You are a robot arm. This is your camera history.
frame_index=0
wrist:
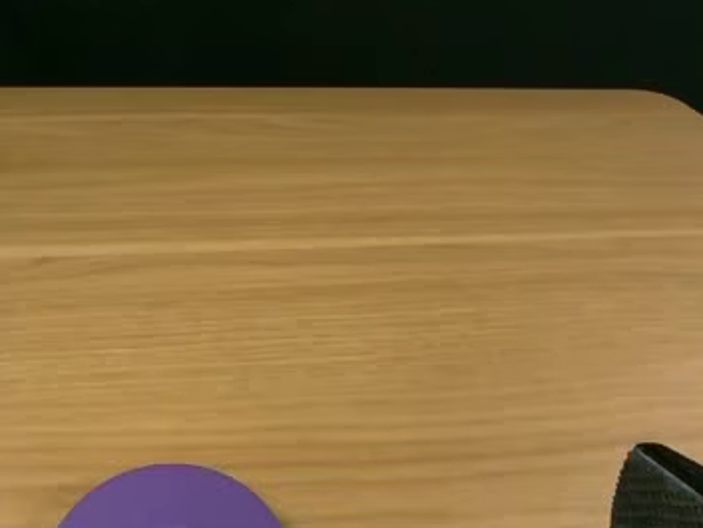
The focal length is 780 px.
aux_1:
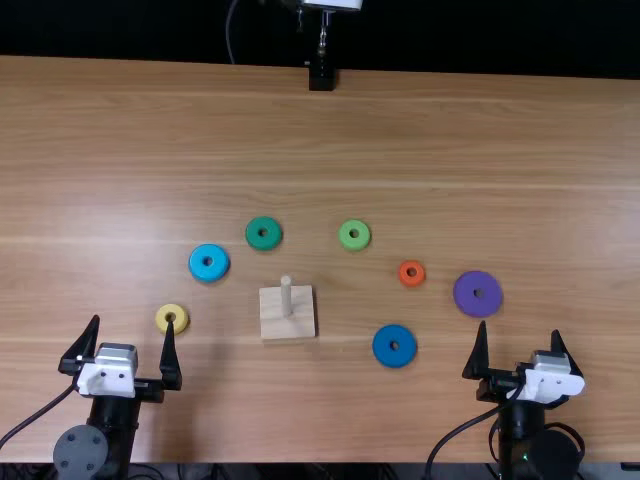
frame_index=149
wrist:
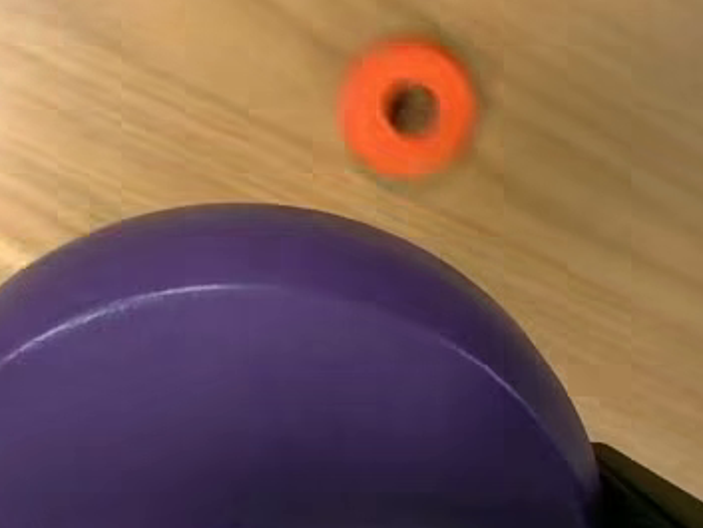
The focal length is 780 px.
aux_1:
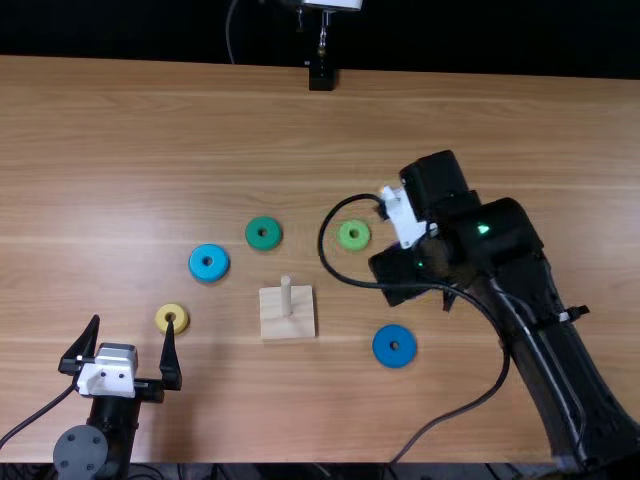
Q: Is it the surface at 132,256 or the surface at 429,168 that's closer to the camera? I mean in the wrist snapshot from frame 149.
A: The surface at 132,256 is closer to the camera.
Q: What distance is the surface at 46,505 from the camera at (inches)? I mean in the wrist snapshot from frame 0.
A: Roughly 10.5 inches from the viewpoint.
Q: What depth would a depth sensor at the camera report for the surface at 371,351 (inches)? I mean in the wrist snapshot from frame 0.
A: 14.3 inches.
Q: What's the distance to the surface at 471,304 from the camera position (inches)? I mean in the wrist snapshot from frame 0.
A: About 15.9 inches.
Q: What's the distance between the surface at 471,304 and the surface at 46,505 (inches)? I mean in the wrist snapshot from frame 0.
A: 8.9 inches
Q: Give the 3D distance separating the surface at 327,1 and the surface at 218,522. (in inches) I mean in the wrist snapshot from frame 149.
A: Looks like 8.1 inches.
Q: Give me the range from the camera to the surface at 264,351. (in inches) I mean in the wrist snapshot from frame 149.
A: Its depth is about 2.7 inches.
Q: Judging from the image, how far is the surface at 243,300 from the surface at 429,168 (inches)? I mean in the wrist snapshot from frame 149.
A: I get 7.4 inches.
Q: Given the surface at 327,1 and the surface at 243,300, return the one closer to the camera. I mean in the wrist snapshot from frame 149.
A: That would be the surface at 243,300.
